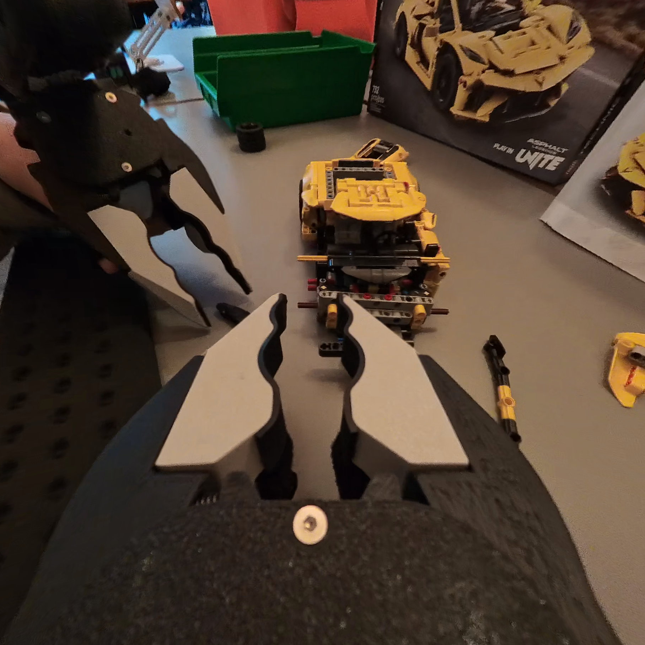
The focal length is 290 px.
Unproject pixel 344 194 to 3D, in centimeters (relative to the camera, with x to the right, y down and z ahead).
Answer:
(1.7, -10.3, 23.4)

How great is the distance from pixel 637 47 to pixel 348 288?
0.391 m

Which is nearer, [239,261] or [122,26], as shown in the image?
[122,26]

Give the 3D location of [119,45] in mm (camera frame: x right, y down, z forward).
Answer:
(-92, -124, 129)

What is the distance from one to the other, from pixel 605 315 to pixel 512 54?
14.00 inches

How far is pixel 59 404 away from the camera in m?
0.165

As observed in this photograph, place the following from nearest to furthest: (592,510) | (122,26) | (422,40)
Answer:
(122,26)
(592,510)
(422,40)

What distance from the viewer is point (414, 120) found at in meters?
0.514

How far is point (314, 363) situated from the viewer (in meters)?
0.213

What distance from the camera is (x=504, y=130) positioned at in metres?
0.415

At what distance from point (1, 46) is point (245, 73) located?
0.426m

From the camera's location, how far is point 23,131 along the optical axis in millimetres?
157

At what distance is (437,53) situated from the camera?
44.2cm

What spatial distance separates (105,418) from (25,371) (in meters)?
0.070

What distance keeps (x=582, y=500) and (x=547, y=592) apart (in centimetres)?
16.8

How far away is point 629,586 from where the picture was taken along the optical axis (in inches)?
5.44

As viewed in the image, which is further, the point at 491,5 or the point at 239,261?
the point at 491,5

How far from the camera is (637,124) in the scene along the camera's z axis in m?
0.263

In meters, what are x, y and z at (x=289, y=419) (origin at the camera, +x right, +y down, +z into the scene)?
(-0.022, 0.063, 0.185)

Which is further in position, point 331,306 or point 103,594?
point 331,306

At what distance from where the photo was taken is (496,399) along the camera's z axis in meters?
0.198

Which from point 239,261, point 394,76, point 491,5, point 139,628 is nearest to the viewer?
point 139,628

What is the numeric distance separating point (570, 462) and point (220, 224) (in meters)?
0.282
